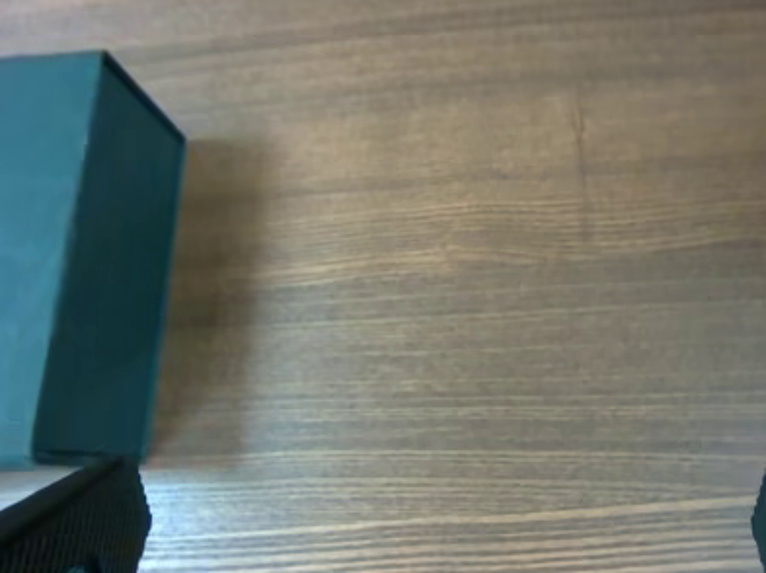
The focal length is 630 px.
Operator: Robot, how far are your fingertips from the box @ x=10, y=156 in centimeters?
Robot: 27.5
